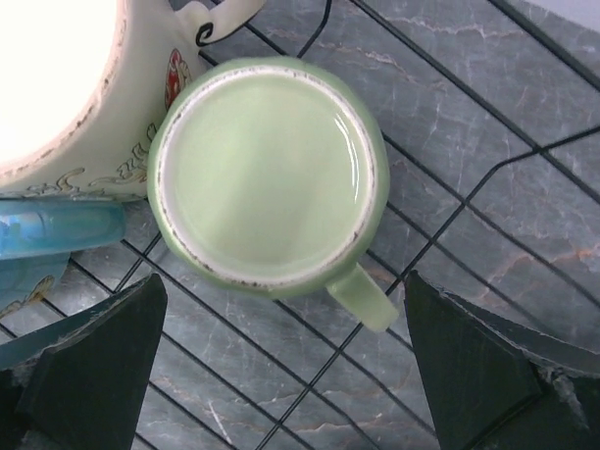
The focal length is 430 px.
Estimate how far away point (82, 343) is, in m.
0.090
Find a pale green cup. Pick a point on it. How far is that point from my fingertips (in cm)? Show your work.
Where the fingertips would meet: pixel (283, 284), depth ≈ 15.0 cm
Pale green cup: pixel (268, 161), depth ≈ 13.5 cm
Forward = object depth - fingertip depth = 13.5 - 15.0 = -1.5 cm
Right of the fingertips ≈ -0.5 cm
Down from the fingertips ≈ -4.1 cm
Distance = √(forward² + right² + down²) = √((-1.5)² + (-0.5)² + (-4.1)²) = 4.4 cm
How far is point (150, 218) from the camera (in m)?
0.239
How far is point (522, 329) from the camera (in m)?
0.093
